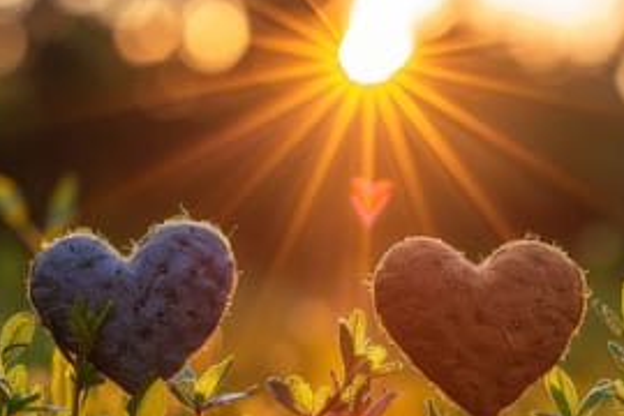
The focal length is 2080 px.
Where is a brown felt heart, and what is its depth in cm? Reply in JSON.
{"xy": [479, 315], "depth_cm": 37.9}
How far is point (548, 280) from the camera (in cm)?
38.0
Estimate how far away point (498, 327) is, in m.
0.379
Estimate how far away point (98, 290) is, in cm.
38.8
